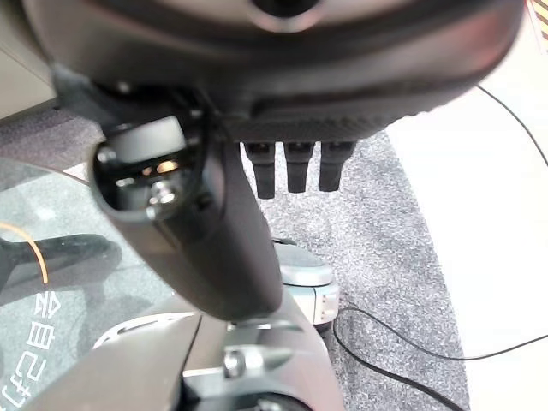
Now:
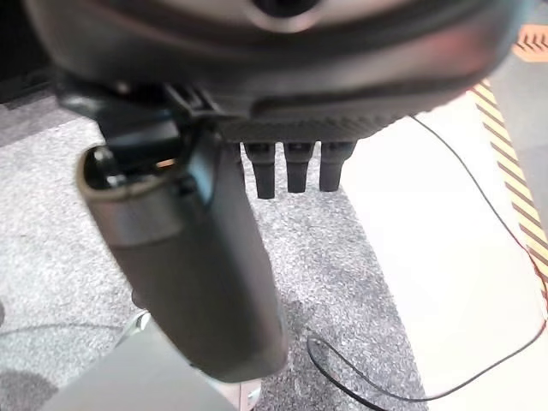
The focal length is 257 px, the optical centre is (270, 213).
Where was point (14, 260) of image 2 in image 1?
hidden
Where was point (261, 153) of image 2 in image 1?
on the gripper
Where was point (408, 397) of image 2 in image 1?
[446, 355]
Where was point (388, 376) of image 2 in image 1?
[428, 334]
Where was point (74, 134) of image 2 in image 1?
hidden
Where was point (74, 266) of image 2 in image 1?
hidden
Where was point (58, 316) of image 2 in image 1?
hidden
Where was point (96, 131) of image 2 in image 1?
hidden
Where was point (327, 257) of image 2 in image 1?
[379, 226]
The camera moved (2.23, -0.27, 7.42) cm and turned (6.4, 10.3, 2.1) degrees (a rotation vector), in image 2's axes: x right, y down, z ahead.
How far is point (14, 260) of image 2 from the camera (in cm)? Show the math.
Match in image 1: hidden, so can't triangulate
Estimated depth ≈ 46.2 cm
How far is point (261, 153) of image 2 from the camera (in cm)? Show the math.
Match in image 1: it moves with the camera, so can't triangulate
Estimated depth ≈ 11.4 cm
